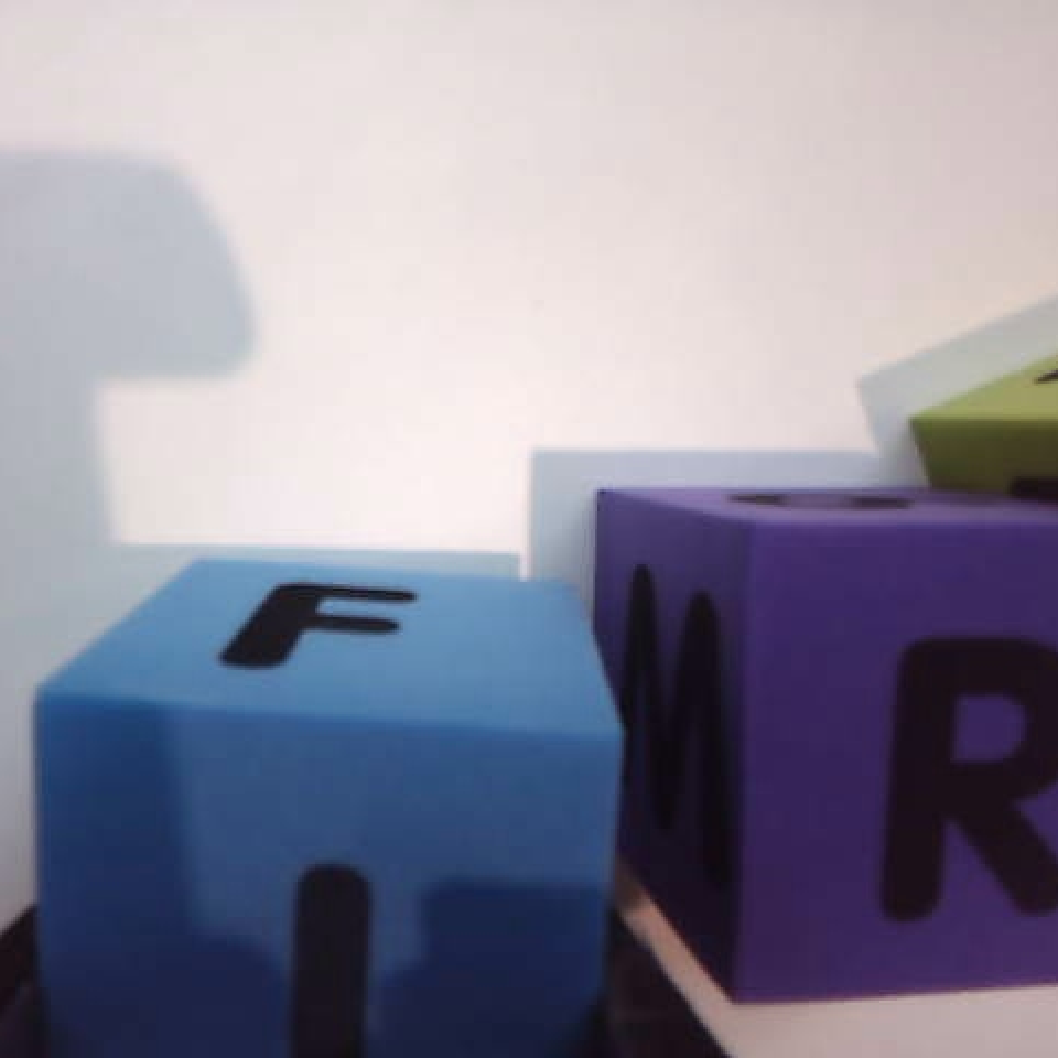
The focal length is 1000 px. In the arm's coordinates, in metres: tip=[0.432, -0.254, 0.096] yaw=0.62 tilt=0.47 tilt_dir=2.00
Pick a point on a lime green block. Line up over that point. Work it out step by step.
Lime green block: at (1028, 435)
Going straight down, the gripper lands at: (324, 932)
Offset right in the picture ≈ 0.085 m
Offset up in the picture ≈ 0.051 m
Picture right, in the arm's axes = (cos(yaw), sin(yaw)) = (cos(0.62), sin(0.62)) = (0.814, 0.581)
Picture up, in the arm's axes = (-sin(yaw), cos(yaw)) = (-0.581, 0.814)
Move = offset right × picture right + offset up × picture up = 0.085 × (0.814, 0.581) + 0.051 × (-0.581, 0.814) = (0.040, 0.091) m
Target = tip + move = (0.432, -0.254) + (0.040, 0.091) = (0.472, -0.163) m
Distance to move = √(0.040² + 0.091²) = 0.099 m
Lined up already (within 0.02 m)? 0.099 ≥ 0.02, so no
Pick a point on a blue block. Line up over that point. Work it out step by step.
Blue block: at (327, 787)
Going straight down, the gripper lands at: (324, 932)
Offset right in the picture ≈ -0.001 m
Offset up in the picture ≈ 0.016 m
Picture right, in the arm's axes = (cos(yaw), sin(yaw)) = (cos(0.62), sin(0.62)) = (0.814, 0.581)
Picture up, in the arm's axes = (-sin(yaw), cos(yaw)) = (-0.581, 0.814)
Move = offset right × picture right + offset up × picture up = -0.001 × (0.814, 0.581) + 0.016 × (-0.581, 0.814) = (-0.010, 0.012) m
Target = tip + move = (0.432, -0.254) + (-0.010, 0.012) = (0.422, -0.242) m
Distance to move = √((-0.010)² + 0.012²) = 0.016 m
Lined up already (within 0.02 m)? 0.016 < 0.02, so yes
